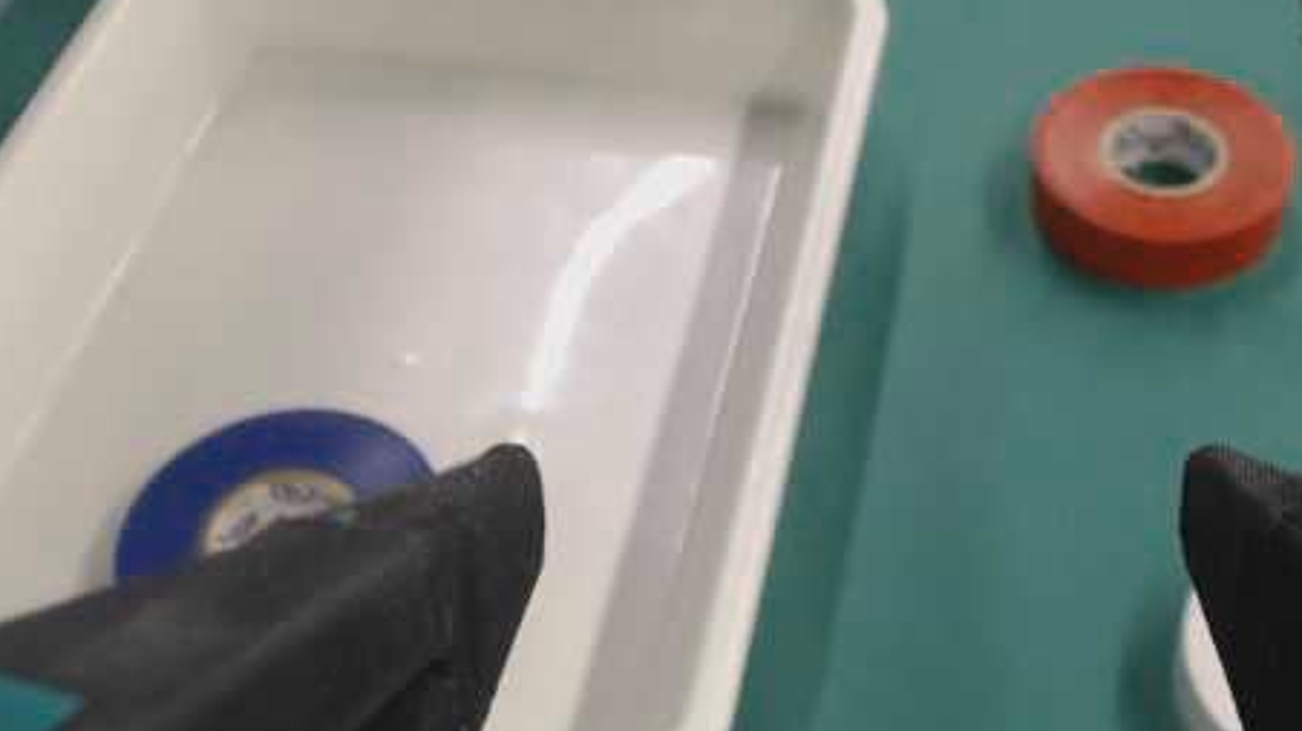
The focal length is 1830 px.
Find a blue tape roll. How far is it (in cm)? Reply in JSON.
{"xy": [295, 464], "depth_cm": 44.2}
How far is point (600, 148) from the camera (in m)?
0.548
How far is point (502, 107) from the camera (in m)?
0.560
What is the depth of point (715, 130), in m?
0.554
